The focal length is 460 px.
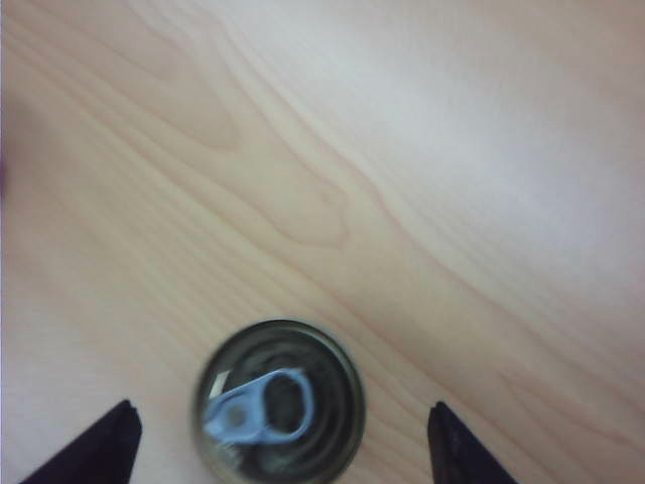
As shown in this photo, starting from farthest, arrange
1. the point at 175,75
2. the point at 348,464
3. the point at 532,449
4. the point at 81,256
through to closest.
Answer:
the point at 175,75 → the point at 81,256 → the point at 532,449 → the point at 348,464

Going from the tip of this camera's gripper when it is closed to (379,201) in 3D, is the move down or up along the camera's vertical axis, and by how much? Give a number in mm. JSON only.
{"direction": "up", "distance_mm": 55}

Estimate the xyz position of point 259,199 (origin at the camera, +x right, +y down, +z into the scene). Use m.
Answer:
(-0.032, -0.019, 0.210)

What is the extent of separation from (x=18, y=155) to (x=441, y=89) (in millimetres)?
204

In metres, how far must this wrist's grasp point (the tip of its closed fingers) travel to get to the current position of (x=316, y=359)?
0.060

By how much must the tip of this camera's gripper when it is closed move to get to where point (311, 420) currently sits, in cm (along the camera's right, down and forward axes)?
(0.4, 2.2, 5.6)

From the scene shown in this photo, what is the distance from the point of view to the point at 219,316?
7.76 inches

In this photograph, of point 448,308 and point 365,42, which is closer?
point 448,308

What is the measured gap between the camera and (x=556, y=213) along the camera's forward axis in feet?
0.682

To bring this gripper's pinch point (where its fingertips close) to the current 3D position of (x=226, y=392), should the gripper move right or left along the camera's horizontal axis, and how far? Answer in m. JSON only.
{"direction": "left", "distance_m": 0.025}

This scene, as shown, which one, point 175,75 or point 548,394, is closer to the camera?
point 548,394

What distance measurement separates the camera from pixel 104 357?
19.3 centimetres

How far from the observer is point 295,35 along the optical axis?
0.763 ft

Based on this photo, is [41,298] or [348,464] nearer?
[348,464]

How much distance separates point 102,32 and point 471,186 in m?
0.198

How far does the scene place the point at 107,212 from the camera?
209mm

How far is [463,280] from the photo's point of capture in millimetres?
200

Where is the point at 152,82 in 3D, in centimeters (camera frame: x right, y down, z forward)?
(-8.6, -7.8, 22.6)

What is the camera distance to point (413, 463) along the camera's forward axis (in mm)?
183

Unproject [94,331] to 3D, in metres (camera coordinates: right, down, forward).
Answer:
(-0.099, 0.038, 0.196)

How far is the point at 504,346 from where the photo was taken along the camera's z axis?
0.193 meters

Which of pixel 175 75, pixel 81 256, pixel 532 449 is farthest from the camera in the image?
pixel 175 75

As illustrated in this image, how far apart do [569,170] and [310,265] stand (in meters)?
0.128

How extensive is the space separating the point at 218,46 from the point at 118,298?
0.431 feet

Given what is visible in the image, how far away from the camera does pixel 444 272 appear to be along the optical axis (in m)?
0.201

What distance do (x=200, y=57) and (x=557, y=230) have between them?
18.9 centimetres

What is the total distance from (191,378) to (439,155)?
0.486 feet
